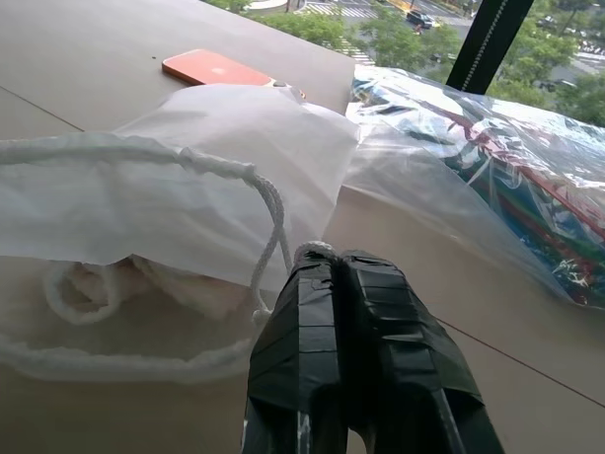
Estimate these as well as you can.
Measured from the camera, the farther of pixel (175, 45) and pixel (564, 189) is pixel (175, 45).
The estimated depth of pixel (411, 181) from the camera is 32.5 cm.
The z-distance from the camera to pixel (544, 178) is 31.2 cm.
